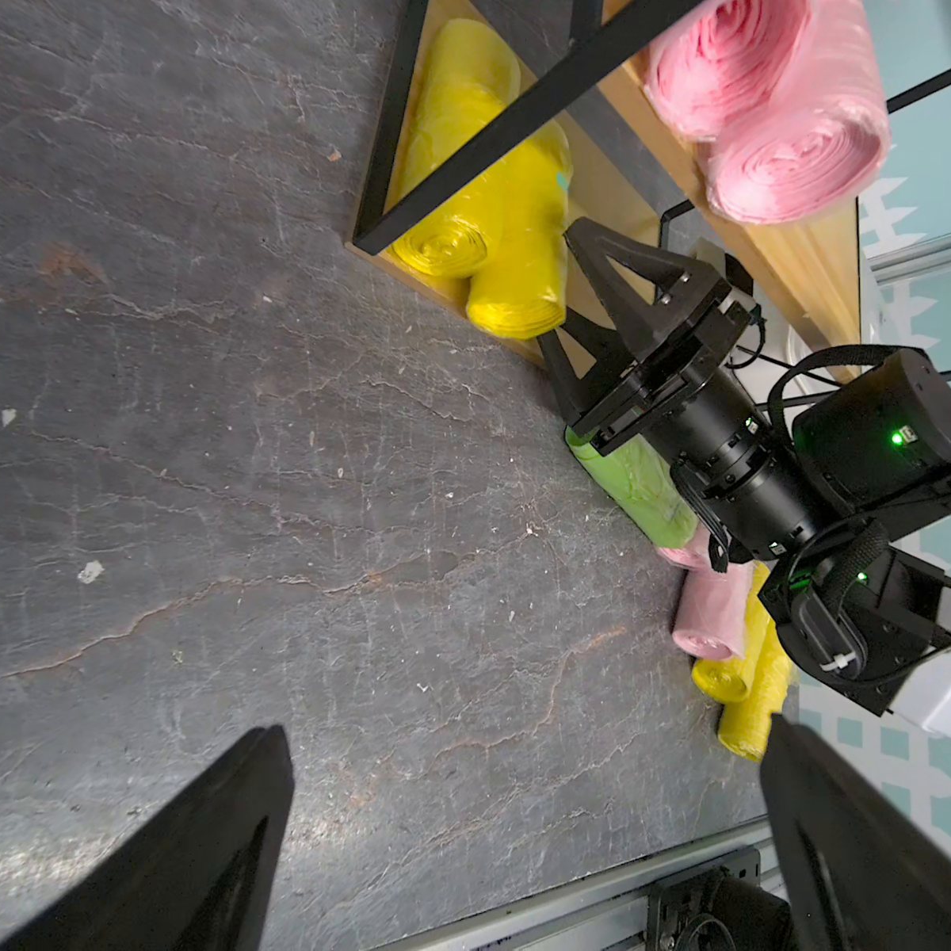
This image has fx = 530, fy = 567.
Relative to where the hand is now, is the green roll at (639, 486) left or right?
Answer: Right
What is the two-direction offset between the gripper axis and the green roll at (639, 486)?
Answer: 90 mm right / 104 mm down
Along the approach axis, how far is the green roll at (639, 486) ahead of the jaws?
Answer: 280 mm
